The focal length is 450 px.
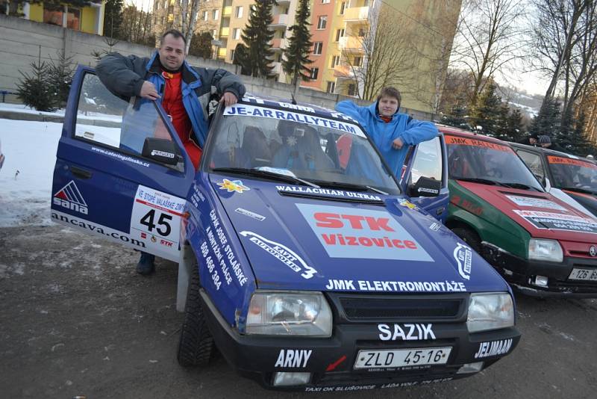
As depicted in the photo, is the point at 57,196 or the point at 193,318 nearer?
the point at 193,318

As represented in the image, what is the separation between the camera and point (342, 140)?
3656 mm

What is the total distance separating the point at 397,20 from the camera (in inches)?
1132

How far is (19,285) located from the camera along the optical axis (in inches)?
138

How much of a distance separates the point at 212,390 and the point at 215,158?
4.85 ft

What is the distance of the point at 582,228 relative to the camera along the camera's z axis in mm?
4555

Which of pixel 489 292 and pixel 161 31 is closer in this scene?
pixel 489 292

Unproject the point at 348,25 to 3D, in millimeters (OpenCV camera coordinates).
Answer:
(4156, -14530, 37656)

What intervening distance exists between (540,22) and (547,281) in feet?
85.3

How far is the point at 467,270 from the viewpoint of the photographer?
98.9 inches

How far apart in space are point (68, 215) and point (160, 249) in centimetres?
85

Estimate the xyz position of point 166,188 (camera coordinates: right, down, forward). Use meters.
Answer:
(-0.95, -0.08, 3.21)

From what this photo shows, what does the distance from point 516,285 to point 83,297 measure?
3905 mm

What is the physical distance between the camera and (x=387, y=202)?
314 centimetres

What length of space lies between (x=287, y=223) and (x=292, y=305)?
55 cm

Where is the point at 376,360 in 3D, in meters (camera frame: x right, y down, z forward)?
(0.36, 0.75, 2.10)

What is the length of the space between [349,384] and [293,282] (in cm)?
58

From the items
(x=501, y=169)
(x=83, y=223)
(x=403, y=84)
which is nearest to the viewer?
(x=83, y=223)

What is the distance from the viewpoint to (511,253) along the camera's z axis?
4.41 metres

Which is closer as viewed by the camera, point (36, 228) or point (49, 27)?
point (36, 228)

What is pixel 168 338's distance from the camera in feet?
10.1

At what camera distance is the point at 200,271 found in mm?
2408

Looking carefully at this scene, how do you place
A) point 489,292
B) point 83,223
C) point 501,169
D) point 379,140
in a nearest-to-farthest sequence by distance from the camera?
point 489,292 → point 83,223 → point 379,140 → point 501,169
